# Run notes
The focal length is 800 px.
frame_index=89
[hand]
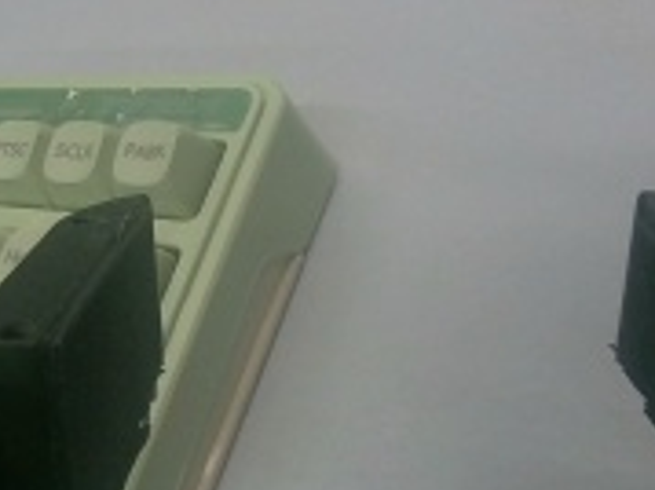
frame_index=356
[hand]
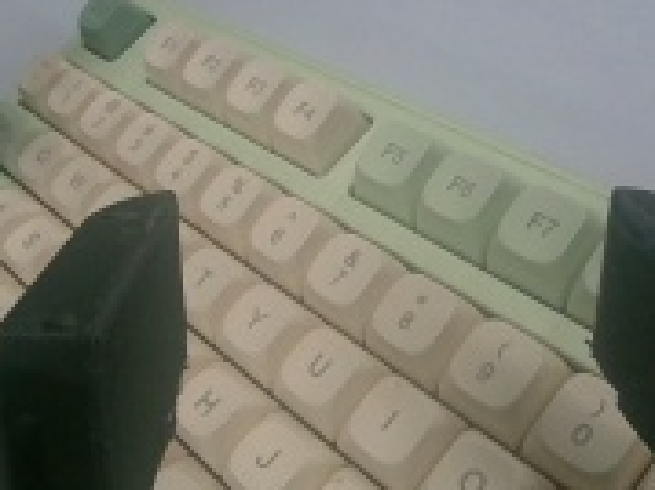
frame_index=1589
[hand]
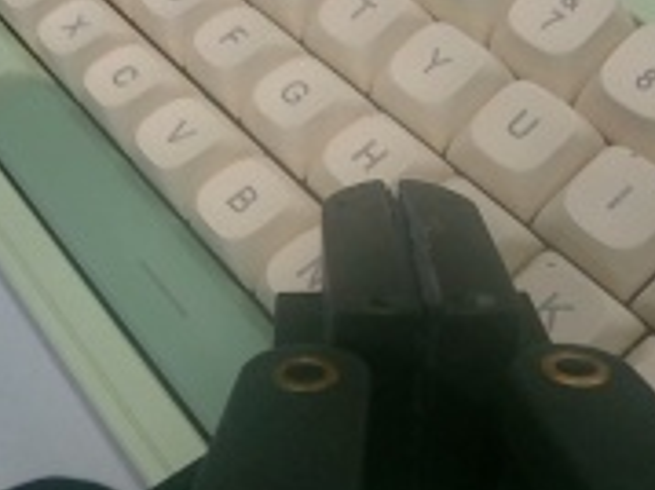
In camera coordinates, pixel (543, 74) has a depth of 125 millimeters.
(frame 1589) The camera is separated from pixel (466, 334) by 77 millimeters.
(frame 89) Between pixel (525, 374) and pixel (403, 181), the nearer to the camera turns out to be pixel (525, 374).
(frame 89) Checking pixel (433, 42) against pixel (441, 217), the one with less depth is pixel (441, 217).
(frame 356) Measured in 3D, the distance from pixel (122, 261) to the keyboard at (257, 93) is 122 millimeters.
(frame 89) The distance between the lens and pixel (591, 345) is 154 millimeters.
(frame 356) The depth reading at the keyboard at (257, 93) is 197 millimeters.
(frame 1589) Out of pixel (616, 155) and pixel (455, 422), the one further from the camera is pixel (616, 155).
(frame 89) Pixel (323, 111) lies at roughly 214 millimeters from the camera.
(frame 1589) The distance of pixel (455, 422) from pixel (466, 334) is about 9 millimeters.
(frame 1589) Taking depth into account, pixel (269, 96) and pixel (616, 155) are 57 millimeters apart.
